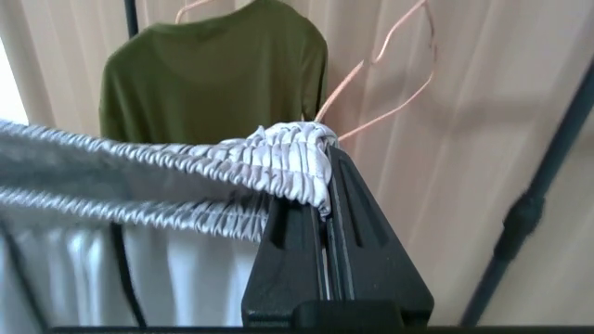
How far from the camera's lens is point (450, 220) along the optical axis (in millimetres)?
650

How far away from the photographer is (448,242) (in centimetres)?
67.2

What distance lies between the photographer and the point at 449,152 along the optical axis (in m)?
0.590

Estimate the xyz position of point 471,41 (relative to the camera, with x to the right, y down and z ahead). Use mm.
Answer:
(292, -211, 500)

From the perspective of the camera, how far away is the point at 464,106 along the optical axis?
0.546 m

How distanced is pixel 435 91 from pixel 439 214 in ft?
0.880

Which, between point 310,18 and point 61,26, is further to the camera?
point 61,26

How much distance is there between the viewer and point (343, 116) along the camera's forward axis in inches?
24.75

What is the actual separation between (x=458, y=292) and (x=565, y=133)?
54.2cm

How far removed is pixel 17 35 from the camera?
83.2 cm

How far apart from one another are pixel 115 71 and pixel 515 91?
655mm

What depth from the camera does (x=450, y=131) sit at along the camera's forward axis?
22.54 inches

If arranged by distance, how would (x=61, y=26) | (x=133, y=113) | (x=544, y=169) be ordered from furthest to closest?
1. (x=61, y=26)
2. (x=133, y=113)
3. (x=544, y=169)

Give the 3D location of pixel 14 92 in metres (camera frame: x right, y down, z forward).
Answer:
(-0.890, -0.237, 0.941)

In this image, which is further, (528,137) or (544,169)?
(528,137)

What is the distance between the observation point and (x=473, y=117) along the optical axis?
549mm

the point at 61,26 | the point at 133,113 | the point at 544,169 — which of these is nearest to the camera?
the point at 544,169

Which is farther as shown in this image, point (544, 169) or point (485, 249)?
point (485, 249)

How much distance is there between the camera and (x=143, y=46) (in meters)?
0.477

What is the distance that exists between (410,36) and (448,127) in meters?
0.183

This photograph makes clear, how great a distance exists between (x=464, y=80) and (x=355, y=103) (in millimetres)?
195

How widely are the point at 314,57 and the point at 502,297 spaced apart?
68.1cm

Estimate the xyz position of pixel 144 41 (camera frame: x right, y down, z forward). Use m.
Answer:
(-0.241, -0.200, 0.475)
